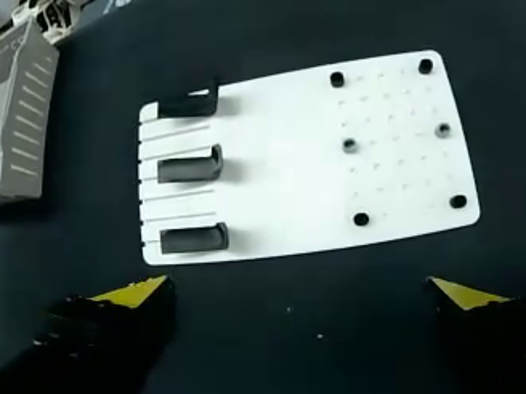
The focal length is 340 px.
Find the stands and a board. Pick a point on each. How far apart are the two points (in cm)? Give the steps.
Stands: pixel (193, 164), depth ~ 27.1 cm
Board: pixel (295, 141), depth ~ 28.6 cm
Difference in the image plane ~ 8.7 cm
Depth difference = 28.6 - 27.1 = 1.5 cm
Total distance = sqrt(difference in the image plane**2 + depth difference**2) = sqrt(8.7**2 + 1.5**2) = 8.8 cm
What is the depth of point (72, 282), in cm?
29.8
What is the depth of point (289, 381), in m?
0.248
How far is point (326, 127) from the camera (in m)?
0.284
